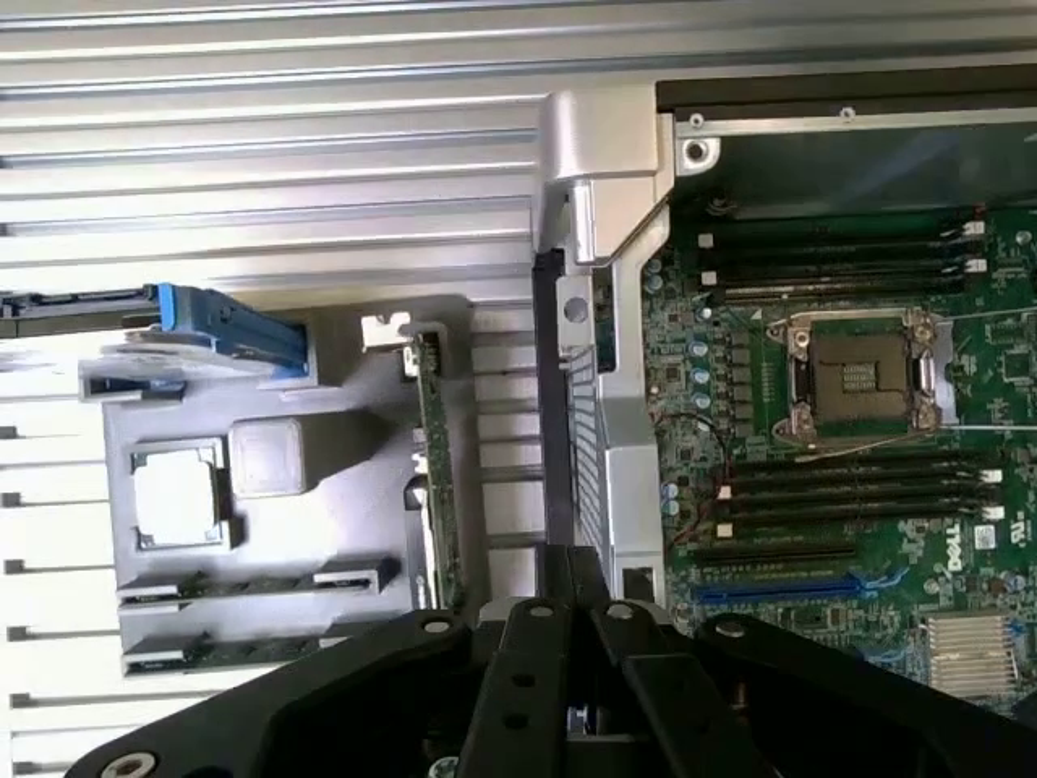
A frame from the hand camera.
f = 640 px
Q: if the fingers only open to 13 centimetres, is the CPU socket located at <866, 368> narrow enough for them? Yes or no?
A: Yes.
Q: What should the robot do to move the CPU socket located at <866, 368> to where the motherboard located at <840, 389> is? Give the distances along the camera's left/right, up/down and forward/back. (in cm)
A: Left: 1.5 centimetres, then down: 1.2 centimetres, then back: 0.0 centimetres.
